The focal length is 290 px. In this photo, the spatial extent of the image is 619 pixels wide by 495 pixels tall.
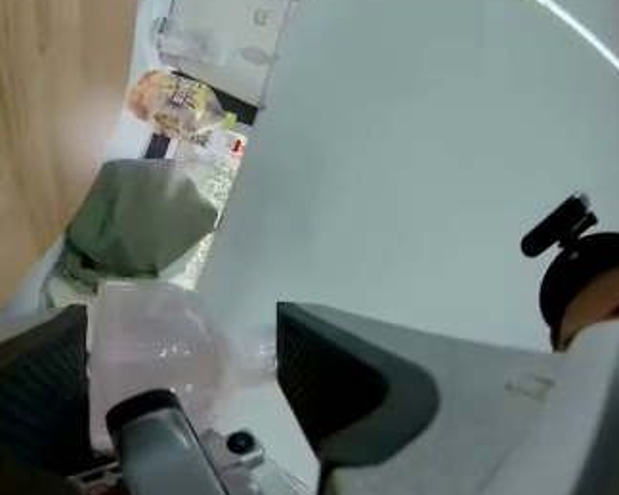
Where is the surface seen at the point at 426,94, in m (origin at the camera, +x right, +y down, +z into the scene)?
(0.333, -0.373, 0.722)

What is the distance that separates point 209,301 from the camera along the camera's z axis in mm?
635

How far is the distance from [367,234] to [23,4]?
2.349 feet

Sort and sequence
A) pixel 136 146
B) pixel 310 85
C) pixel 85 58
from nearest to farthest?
pixel 85 58 < pixel 136 146 < pixel 310 85

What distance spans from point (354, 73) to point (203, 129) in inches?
16.73

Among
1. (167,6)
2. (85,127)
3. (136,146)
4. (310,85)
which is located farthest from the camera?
(310,85)

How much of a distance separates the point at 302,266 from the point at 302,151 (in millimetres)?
259

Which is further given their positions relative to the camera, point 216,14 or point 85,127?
point 216,14

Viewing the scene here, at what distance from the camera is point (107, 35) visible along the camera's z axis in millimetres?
187

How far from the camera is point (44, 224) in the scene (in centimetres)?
21.9

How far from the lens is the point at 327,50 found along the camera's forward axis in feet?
2.116

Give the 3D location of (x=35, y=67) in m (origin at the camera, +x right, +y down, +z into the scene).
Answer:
(-0.198, -0.129, 0.119)

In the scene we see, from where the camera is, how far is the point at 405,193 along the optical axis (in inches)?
28.59

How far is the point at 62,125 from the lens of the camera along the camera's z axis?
18.4 centimetres

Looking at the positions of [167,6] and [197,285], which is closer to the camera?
[167,6]

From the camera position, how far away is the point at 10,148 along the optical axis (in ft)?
0.431

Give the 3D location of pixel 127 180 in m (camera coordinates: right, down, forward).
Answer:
(-0.296, -0.101, 0.402)

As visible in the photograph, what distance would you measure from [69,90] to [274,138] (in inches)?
19.31

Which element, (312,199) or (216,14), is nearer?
(216,14)

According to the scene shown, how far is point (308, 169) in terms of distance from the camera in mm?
658

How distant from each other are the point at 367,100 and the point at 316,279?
1.459 feet

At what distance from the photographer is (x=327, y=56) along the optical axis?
646 millimetres

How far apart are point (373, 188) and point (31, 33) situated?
693mm
